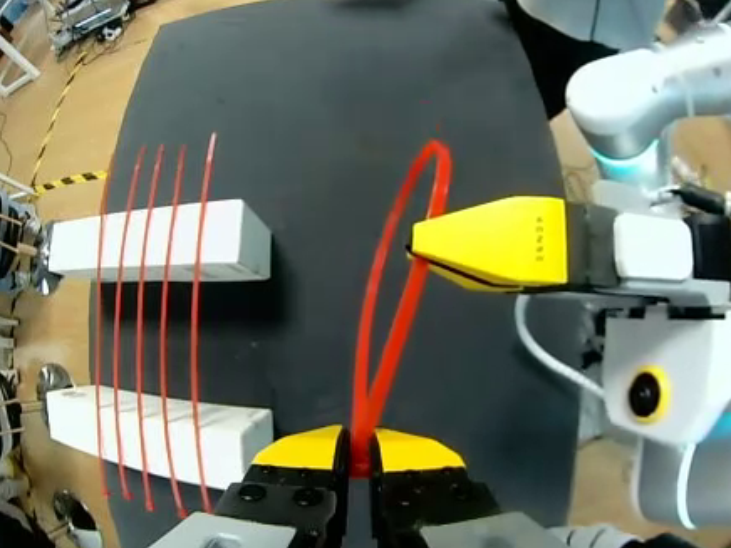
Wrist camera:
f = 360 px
Is pixel <81, 211> or pixel <582, 454> the nearer one?

pixel <582, 454>

Estimate the camera's range to pixel <91, 460>.

109.1 centimetres

What distance is there between pixel <81, 211> and pixel <582, 454>?

246.4 centimetres

